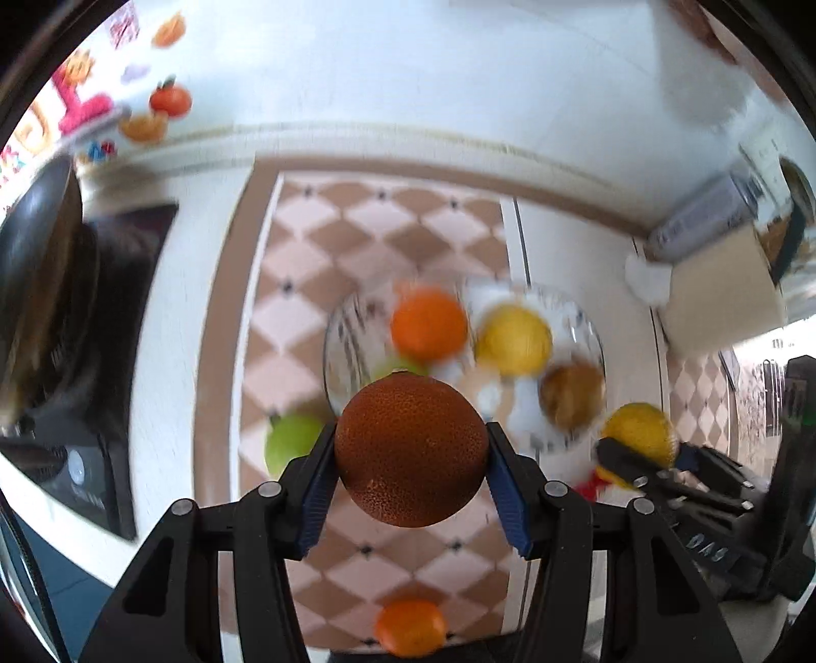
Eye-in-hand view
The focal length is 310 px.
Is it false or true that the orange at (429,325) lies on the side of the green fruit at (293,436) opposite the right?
false

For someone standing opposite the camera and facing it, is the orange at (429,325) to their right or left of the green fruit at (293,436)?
left

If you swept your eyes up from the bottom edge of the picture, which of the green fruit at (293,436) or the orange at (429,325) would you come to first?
the green fruit

